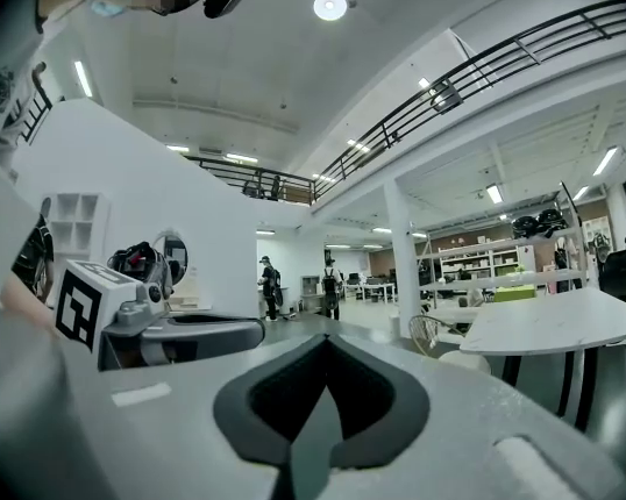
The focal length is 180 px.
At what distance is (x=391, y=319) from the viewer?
274.6 centimetres

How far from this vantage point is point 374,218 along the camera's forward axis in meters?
4.459

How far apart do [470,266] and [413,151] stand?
4.974 meters

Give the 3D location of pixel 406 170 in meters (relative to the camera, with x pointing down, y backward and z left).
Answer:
(-1.065, -2.035, -1.225)

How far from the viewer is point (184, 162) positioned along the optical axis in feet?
5.880

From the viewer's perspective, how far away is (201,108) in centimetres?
375.8

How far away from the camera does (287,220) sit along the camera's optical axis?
432.3 cm

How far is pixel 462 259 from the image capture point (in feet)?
15.577

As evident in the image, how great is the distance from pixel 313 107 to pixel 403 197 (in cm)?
386.3

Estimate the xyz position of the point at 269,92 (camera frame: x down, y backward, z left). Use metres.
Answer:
(-4.062, -3.639, 1.193)

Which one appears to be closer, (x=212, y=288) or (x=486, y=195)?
(x=212, y=288)

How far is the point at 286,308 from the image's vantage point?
4759 mm

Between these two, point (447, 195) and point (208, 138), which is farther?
point (208, 138)

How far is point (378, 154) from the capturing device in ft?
8.994

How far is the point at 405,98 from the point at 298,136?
11.143 feet

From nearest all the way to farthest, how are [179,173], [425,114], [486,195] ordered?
[179,173]
[425,114]
[486,195]

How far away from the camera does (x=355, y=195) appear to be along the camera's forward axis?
2926mm

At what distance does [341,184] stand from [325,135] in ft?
6.545

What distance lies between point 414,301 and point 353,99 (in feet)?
13.193

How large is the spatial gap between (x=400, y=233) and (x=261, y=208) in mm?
2909

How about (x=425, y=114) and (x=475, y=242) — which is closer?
(x=425, y=114)

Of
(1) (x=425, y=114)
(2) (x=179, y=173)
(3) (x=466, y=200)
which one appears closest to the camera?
(2) (x=179, y=173)

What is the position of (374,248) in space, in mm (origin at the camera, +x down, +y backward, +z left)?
(-68, -6368, -2286)
